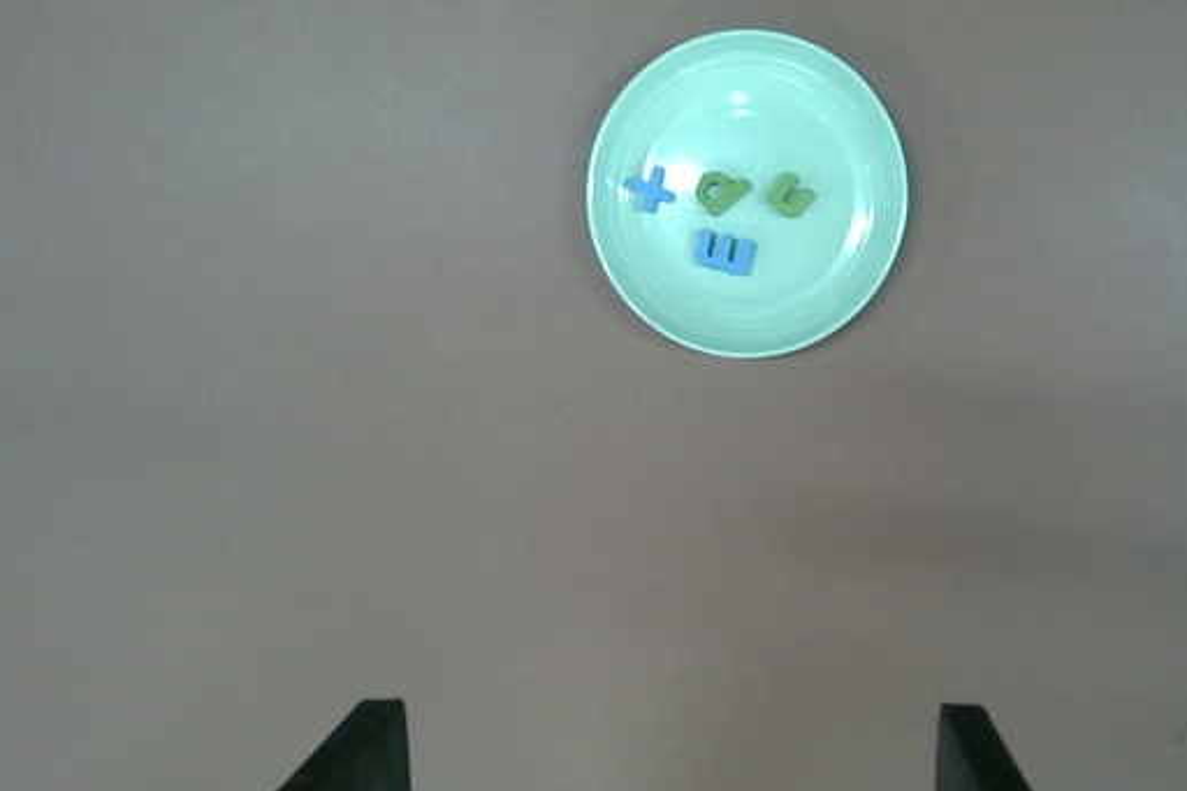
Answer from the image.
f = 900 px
What's the z-distance of the green plate from the camera? I need it in m. Round it. Leave out the unit.

0.58

Tell me if the green plate would slide into a 0.44 m opening without touching the sides. (Y/N)

Y

